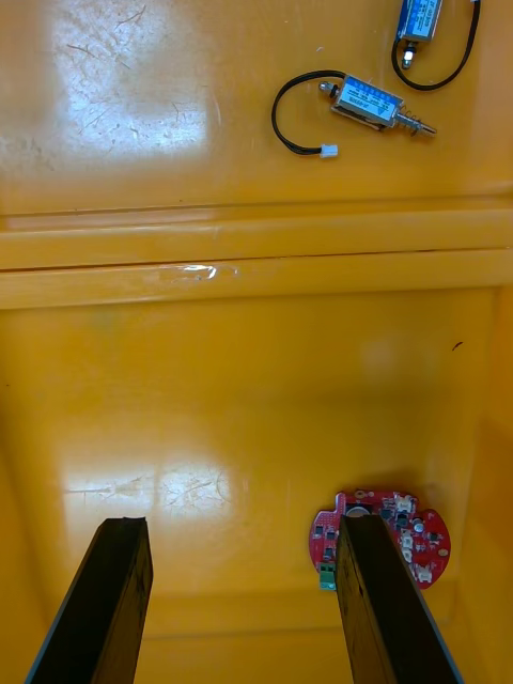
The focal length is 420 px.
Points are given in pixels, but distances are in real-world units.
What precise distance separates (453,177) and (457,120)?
0.028 m

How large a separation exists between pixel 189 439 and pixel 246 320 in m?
0.085

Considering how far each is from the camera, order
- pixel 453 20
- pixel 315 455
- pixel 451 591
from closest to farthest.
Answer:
pixel 453 20, pixel 315 455, pixel 451 591

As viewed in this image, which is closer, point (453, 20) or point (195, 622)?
point (453, 20)

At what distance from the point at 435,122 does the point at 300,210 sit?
3.15 inches

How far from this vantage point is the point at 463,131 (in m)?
0.211

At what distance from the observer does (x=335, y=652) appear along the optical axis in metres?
0.308

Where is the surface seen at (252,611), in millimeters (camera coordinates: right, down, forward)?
(5, 206, 305)

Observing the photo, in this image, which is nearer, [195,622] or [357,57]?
[357,57]

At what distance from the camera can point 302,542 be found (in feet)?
0.941

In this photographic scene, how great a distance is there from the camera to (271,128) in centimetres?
21.1

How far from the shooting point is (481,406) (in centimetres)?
25.6

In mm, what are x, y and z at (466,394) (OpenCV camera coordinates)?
(134, 39, 255)

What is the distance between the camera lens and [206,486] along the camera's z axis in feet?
0.896

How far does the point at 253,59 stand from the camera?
0.201m

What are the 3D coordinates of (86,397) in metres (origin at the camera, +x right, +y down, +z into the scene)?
(-0.097, 0.040, 0.253)

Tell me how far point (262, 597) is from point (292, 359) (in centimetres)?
18.5

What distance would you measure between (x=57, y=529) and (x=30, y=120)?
25.3 centimetres

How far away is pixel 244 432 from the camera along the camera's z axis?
10.29 inches

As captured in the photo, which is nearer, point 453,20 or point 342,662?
point 453,20

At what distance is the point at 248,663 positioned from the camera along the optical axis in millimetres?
308

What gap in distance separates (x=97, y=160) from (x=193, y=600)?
0.299m

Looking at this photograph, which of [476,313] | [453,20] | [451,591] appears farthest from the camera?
[451,591]
